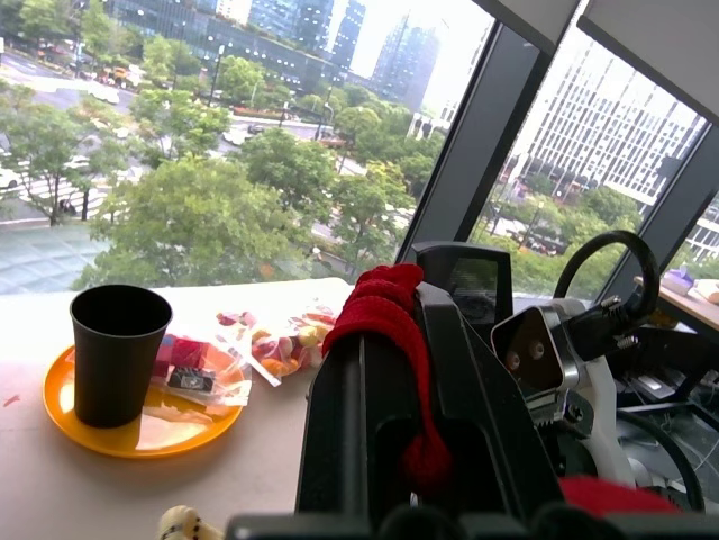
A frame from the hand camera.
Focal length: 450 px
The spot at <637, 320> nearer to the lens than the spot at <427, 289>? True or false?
false
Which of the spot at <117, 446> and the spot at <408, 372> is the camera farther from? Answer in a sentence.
For the spot at <117, 446> versus the spot at <408, 372>, the deeper object is the spot at <117, 446>.
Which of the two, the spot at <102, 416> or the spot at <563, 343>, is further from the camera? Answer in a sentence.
Between the spot at <102, 416> and the spot at <563, 343>, the object deeper in the scene is the spot at <102, 416>.
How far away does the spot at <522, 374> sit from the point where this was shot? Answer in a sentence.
The camera is separated from the spot at <522, 374> by 0.199 m.
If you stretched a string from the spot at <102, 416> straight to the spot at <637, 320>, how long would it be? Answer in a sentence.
As the crow flies, the spot at <102, 416> to the spot at <637, 320> is 0.434 m.
